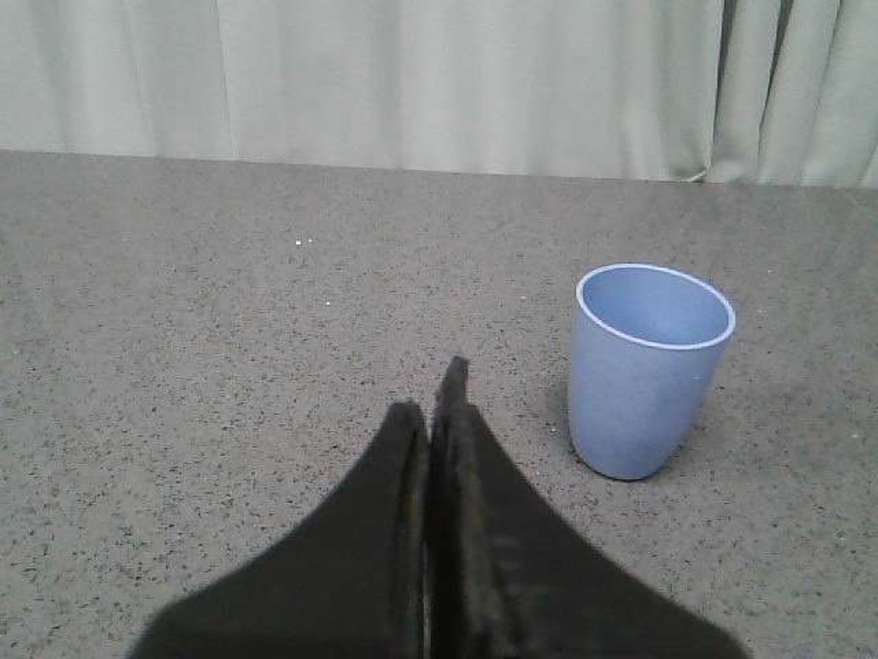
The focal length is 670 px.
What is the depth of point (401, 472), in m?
0.092
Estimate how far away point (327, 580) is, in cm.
6.5
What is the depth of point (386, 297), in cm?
53.5
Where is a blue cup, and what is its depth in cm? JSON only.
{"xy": [653, 328], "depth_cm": 39.2}
